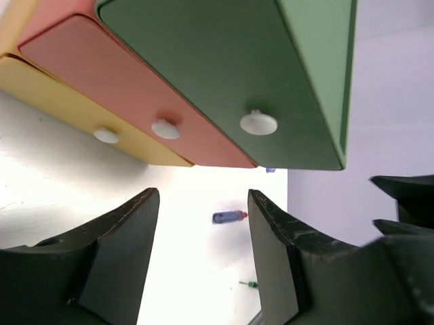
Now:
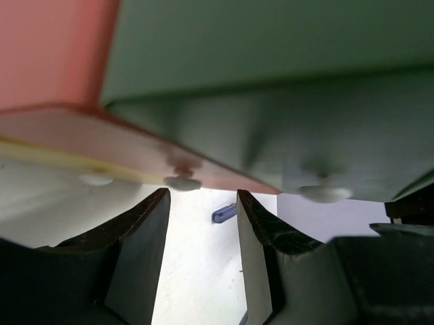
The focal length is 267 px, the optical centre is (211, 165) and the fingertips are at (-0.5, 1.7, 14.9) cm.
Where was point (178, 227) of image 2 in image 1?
[172, 227]
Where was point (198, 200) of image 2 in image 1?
[199, 198]
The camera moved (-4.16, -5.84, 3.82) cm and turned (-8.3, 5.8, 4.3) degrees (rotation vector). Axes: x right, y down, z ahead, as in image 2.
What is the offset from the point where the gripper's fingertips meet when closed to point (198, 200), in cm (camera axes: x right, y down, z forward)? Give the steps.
Same point in image 1: (199, 198)
Lens distortion: small
With the camera's turn undone = (199, 198) rotated by (8.3, -5.8, -4.3) degrees = (173, 161)
Disparity in y = 161 - 200 = -39 px
Pixels from centre = 161 - 165 = -4 px
Depth = (focal length * move down - pixels from centre * move ahead) / disparity = (267 * (-5.84) - (-4) * 3.82) / (-39) = (-1559.28 - (-15.28)) / (-39) = -1544 / (-39) = 39.6 cm
Right of the camera = (x - centre x) * depth / focal length = (198 - 211) * 39.6 / 267 = -1.9 cm
Down from the camera = (y - centre y) * depth / focal length = (200 - 165) * 39.6 / 267 = 5.2 cm
From the fingertips = (right, down, depth) - fingertips = (-1.9, 5.2, 39.6) - (-0.5, 1.7, 14.9) = (-1.4, 3.5, 24.7) cm
Between the fingers? no
